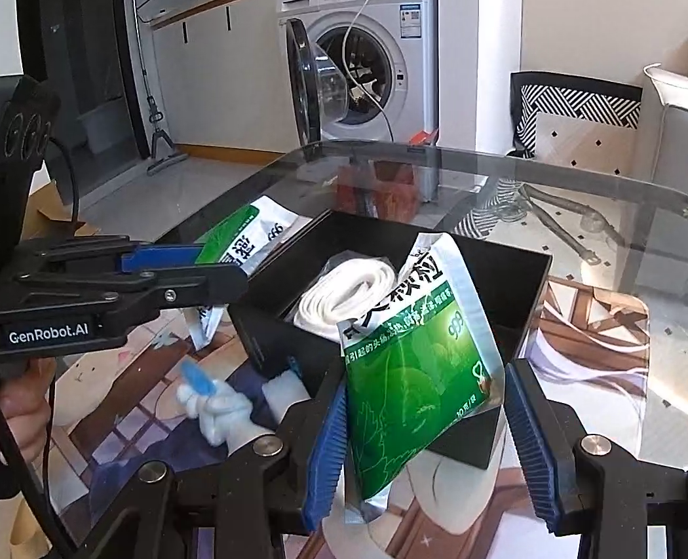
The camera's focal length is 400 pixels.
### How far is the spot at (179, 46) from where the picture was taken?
About 179.3 centimeters from the camera.

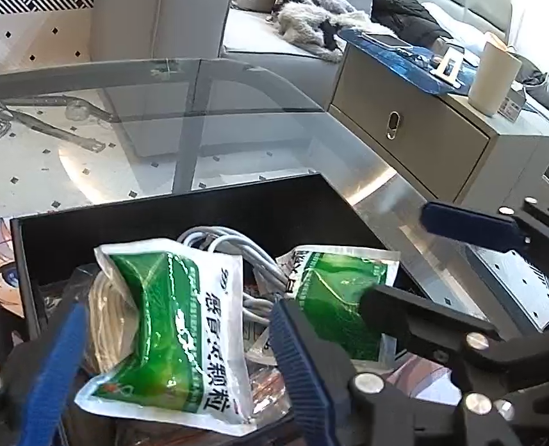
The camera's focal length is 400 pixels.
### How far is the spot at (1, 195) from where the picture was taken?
About 24.4 centimeters from the camera.

